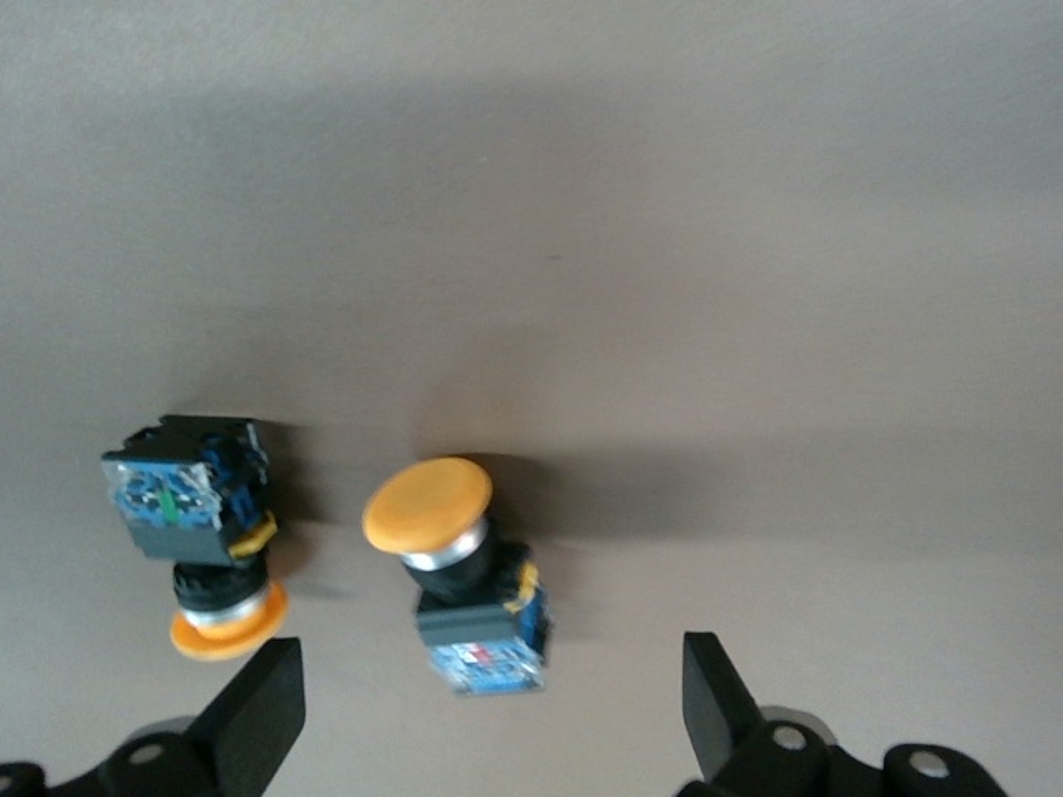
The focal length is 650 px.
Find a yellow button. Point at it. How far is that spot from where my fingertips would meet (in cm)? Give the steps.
Where the fingertips would meet: at (496, 648), depth ≈ 16.4 cm
Yellow button: at (434, 498), depth ≈ 18.8 cm
Forward = object depth - fingertip depth = 18.8 - 16.4 = 2.4 cm
Right of the fingertips ≈ -2.0 cm
Down from the fingertips ≈ -3.5 cm
Distance = √(forward² + right² + down²) = √(2.4² + (-2.0)² + (-3.5)²) = 4.7 cm
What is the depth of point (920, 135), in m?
0.14
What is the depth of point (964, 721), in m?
0.22
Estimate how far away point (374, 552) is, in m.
0.23
